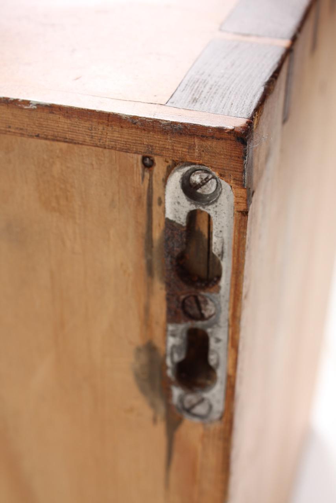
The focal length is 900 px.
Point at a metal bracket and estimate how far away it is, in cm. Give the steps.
Position in the image: (207, 296)
Edges: (197, 165), (199, 419)
Size in pixels = sqrt((199 - 197)^2 + (419 - 165)^2) = 254 px
True size: about 5.9 cm
Depth = focal length * true size / size in pixels = 900 * 5.9 / 254 = 20.9 cm
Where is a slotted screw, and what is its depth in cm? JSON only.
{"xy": [198, 307], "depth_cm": 21.3}
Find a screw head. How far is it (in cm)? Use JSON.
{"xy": [201, 184], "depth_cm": 19.5}
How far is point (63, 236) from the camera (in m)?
0.22
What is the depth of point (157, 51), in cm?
22.6
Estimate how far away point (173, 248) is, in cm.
20.7
